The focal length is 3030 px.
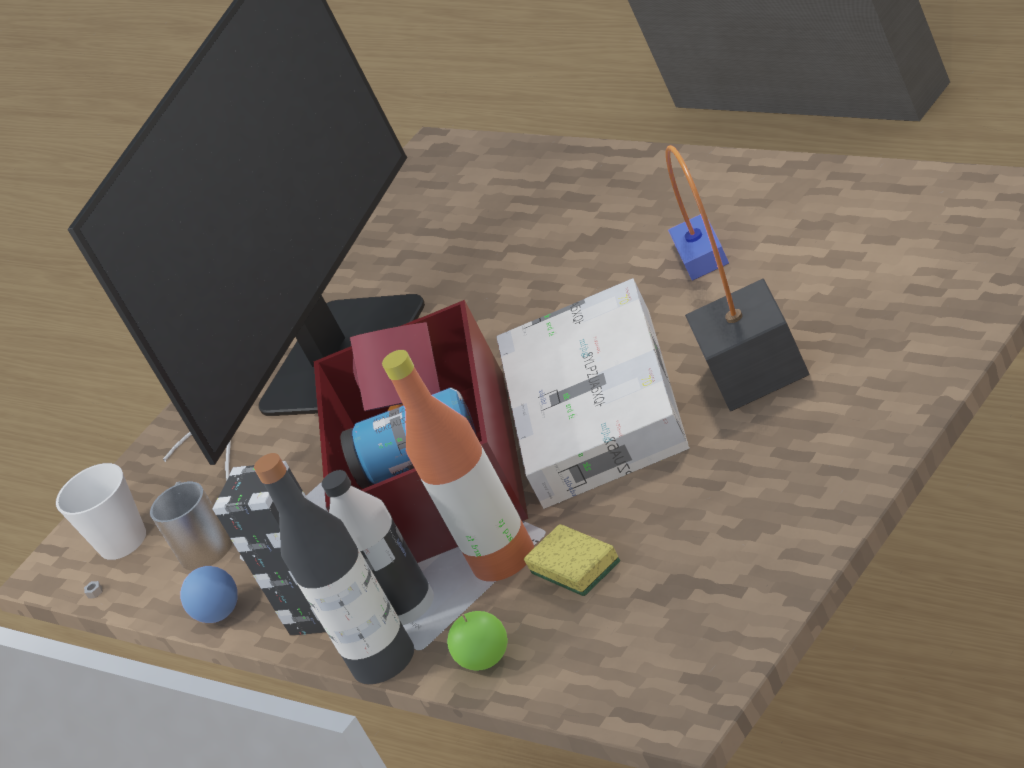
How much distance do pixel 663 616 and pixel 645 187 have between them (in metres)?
0.84

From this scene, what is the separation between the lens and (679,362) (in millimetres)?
3583

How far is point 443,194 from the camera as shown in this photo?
4102 millimetres

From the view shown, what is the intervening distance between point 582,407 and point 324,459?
30.4 cm

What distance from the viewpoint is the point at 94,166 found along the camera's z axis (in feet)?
19.79

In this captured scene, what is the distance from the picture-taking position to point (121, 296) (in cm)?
350.7

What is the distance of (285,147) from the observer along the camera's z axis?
3.80 metres

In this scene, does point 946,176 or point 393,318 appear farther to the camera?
point 393,318

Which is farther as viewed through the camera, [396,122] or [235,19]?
[396,122]

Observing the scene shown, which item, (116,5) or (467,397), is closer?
(467,397)

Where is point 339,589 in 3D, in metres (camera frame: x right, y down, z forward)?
(-0.186, 0.222, 3.265)

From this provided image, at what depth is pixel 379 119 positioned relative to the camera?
3977 millimetres

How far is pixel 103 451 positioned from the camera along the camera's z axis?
519.4cm

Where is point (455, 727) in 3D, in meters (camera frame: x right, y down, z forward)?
(-0.079, 0.483, 4.257)

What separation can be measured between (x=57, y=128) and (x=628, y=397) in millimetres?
3006

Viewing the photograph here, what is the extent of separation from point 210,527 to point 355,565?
0.41 meters

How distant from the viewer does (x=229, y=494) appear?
3.37 m
